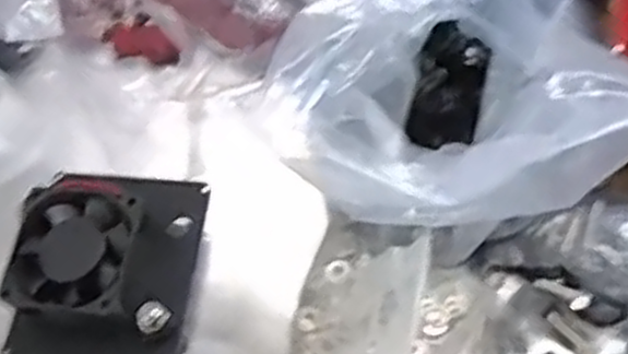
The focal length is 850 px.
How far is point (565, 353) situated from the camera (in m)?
0.423

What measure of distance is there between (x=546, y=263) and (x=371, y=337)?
109 mm

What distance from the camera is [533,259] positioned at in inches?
17.08

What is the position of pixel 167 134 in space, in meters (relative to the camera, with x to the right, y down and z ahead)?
(-0.081, -0.023, 0.465)

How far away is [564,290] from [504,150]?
120mm

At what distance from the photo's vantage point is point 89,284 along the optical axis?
39.1 centimetres

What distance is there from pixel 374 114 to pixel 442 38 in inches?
2.60

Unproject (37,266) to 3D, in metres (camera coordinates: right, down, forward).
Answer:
(-0.131, 0.042, 0.397)

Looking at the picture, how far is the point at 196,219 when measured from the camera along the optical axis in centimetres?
42.2

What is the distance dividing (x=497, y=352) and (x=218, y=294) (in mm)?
141

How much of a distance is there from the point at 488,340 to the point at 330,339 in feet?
0.258

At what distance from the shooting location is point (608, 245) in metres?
0.430

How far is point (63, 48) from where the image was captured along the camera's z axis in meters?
0.478

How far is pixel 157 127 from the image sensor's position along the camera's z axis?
1.529 feet

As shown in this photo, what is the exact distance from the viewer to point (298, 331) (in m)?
0.424

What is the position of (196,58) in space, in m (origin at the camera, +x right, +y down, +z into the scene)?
(-0.067, -0.067, 0.476)

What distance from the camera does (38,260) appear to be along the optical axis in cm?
39.7
